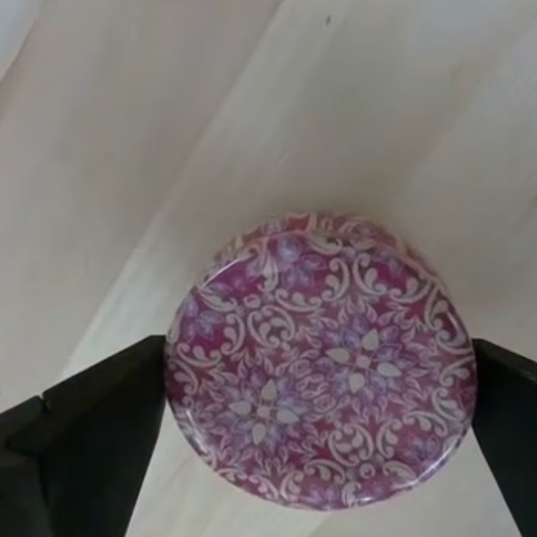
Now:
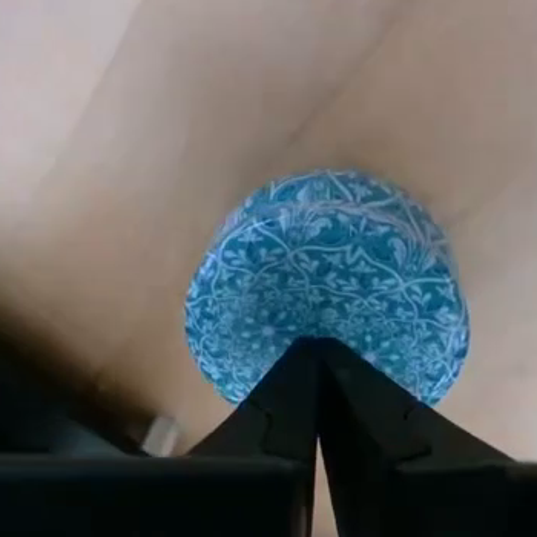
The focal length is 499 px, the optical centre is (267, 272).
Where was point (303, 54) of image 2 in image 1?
out of view
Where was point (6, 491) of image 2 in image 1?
on the gripper
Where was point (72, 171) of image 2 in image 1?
out of view
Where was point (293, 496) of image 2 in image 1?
on the gripper
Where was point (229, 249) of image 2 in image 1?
moved
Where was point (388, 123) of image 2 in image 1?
out of view
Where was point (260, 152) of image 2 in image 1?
out of view
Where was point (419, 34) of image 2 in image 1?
out of view
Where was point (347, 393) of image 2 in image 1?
on the gripper
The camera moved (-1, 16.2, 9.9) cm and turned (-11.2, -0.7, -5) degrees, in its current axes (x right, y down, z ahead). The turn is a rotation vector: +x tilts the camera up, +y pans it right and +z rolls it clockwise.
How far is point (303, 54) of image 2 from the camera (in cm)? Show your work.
Match in image 1: out of view, so can't triangulate
Depth by eye ≈ 10.6 cm
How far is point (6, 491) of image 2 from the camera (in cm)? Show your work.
Match in image 1: it moves with the camera, so can't triangulate
Depth by eye ≈ 3.5 cm
